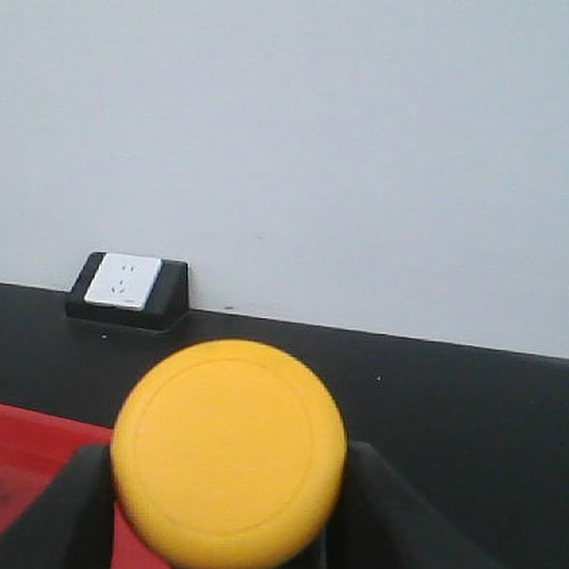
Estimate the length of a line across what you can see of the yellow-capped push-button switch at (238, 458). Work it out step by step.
True size ≈ 3.5 cm
Edges: (112, 458), (343, 458)
Size in pixels = 343 - 112 = 231 px
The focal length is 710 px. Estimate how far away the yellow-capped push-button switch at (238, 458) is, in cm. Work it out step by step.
Depth = focal length · true size / size in pixels = 710 · 3.5 / 231 = 10.8 cm
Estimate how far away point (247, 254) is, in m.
0.934
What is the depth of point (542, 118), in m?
0.758
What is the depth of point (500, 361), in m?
0.832
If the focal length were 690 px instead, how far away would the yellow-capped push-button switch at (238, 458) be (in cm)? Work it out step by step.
Depth = focal length · true size / size in pixels = 690 · 3.5 / 231 = 10.5 cm
